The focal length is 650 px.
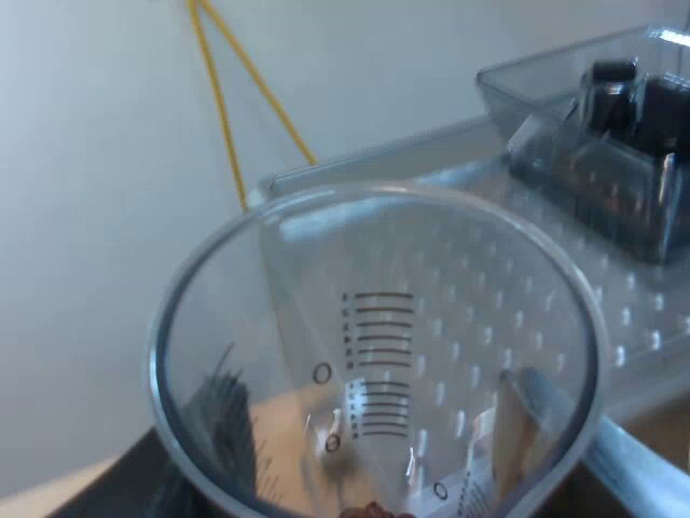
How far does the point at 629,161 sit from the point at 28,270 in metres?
0.94

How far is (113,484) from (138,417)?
4.040ft

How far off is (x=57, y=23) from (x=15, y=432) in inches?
26.84

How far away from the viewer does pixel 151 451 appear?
0.09 m

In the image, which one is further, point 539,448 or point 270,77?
point 270,77

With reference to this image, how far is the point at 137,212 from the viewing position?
3.390ft

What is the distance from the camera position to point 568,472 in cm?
8.6

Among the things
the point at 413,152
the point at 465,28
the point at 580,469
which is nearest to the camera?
the point at 580,469

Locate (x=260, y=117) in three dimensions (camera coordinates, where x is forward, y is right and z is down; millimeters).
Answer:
(1029, -146, -249)

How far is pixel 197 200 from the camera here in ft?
3.49

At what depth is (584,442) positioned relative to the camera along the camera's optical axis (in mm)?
87

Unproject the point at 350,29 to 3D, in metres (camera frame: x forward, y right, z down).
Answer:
(1.040, -0.004, -0.389)

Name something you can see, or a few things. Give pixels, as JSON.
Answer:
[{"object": "glass", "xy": [377, 324]}, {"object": "hopper", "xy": [615, 140]}]

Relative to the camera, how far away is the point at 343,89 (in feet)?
3.52

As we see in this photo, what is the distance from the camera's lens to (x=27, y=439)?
1.15 m

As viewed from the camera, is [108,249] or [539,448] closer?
[539,448]

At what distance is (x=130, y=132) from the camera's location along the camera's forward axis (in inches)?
38.50

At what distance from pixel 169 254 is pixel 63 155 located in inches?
8.84
